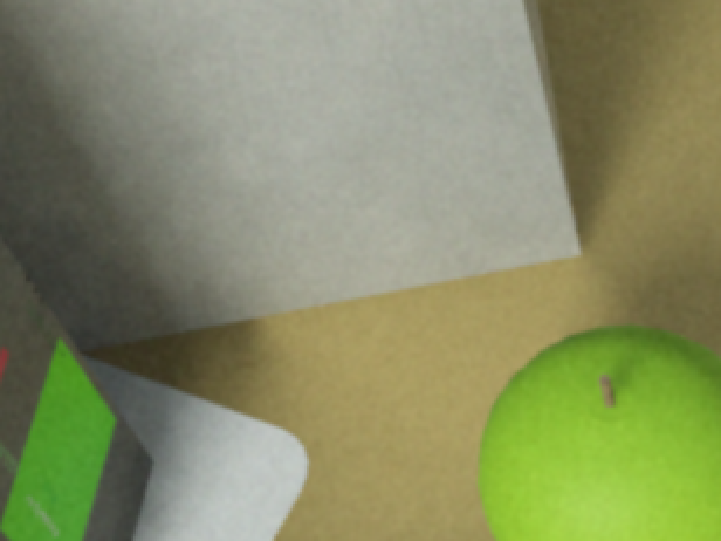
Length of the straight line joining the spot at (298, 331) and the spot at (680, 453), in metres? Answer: 0.150
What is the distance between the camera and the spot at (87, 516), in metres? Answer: 0.451
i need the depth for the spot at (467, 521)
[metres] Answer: 0.460
